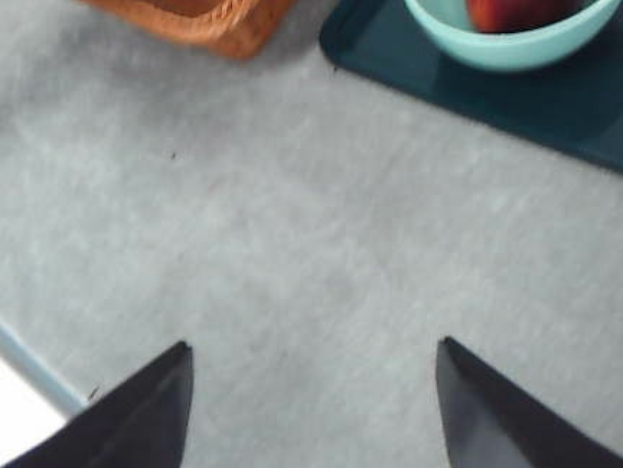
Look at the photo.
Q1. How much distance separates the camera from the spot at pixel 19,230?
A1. 17.9 inches

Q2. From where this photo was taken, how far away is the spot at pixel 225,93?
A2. 17.5 inches

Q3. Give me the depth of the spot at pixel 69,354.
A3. 15.6 inches

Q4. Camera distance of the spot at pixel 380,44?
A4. 16.2 inches

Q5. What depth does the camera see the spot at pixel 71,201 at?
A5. 17.7 inches

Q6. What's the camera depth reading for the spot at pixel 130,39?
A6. 19.7 inches

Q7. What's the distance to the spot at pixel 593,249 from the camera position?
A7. 12.5 inches

